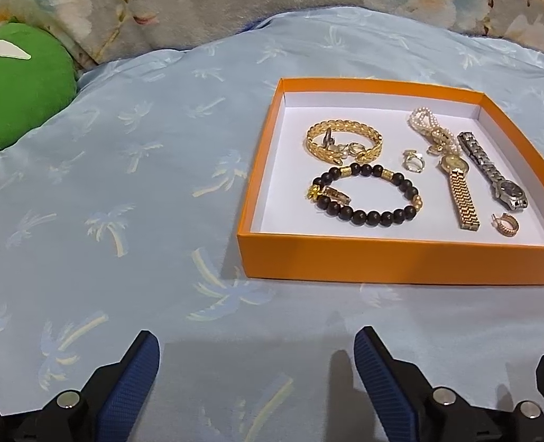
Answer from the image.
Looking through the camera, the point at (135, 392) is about 8.1cm away.
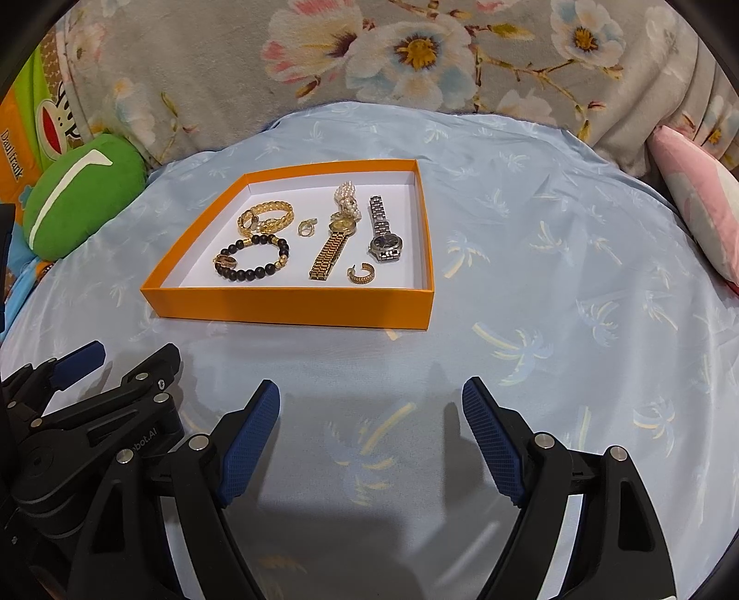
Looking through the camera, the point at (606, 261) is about 20.5cm away.
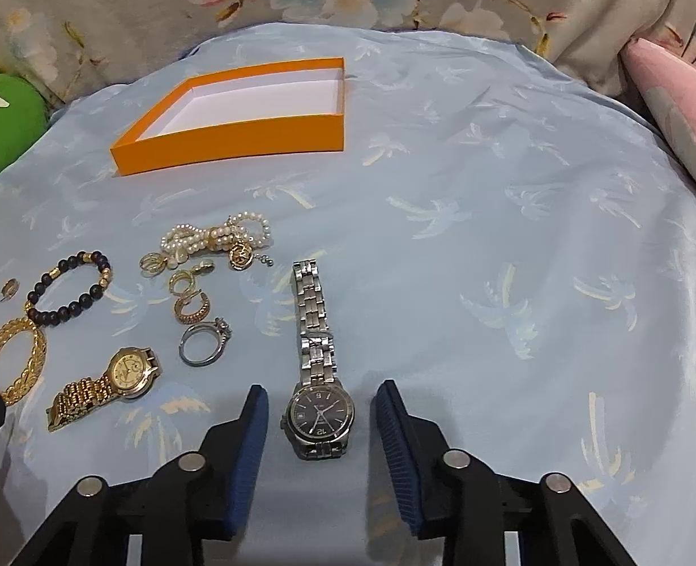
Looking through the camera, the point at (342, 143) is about 25.6cm away.
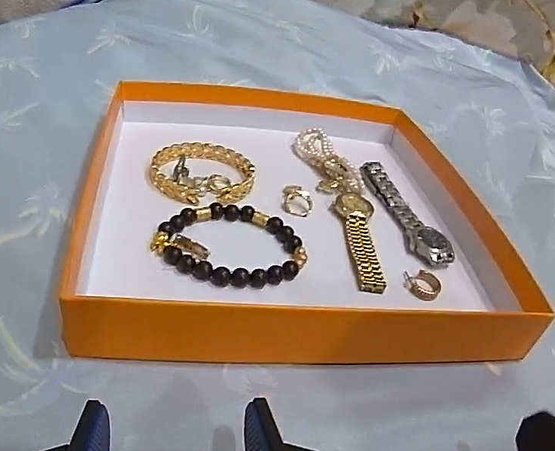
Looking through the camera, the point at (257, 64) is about 39.5cm away.
